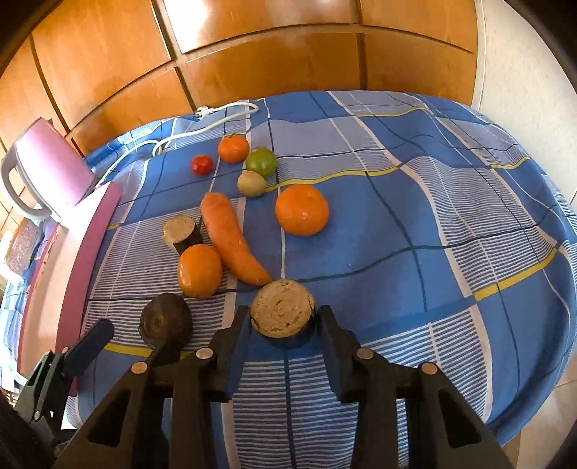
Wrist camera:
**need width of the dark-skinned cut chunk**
~3.4 centimetres

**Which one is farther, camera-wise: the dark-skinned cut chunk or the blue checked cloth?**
the blue checked cloth

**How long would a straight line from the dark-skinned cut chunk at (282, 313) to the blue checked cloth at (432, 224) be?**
~13.3 centimetres

